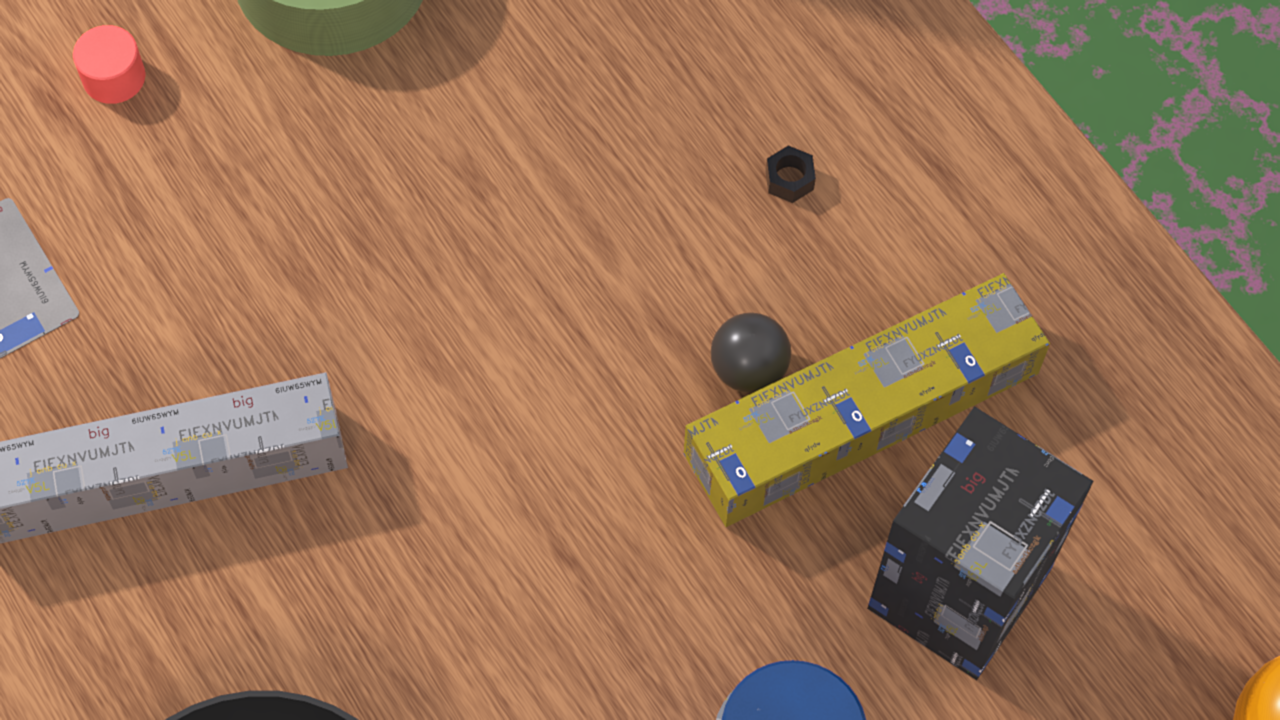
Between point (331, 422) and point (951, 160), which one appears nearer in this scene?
point (331, 422)

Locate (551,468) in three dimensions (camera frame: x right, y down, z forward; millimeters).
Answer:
(-47, 57, 1274)

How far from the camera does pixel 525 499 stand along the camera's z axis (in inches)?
49.85

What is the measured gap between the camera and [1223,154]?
7.191ft

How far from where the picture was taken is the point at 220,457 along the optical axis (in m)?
1.23

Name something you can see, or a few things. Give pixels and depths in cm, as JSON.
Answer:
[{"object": "nut", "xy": [793, 161], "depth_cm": 134.6}]

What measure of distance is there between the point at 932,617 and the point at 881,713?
61mm

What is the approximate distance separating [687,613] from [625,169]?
26.2 cm

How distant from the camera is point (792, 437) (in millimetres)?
1240

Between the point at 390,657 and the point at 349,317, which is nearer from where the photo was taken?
the point at 390,657

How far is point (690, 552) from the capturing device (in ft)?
4.12

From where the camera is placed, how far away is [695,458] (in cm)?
125.5

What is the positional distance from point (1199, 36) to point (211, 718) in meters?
1.38

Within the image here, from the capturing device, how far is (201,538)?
49.41 inches

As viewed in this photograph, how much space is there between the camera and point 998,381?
4.186 ft

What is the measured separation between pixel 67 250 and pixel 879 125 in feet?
1.50

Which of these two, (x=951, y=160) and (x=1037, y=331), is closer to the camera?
(x=1037, y=331)

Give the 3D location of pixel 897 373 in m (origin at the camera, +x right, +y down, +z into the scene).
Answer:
(0.134, 0.007, 1.255)
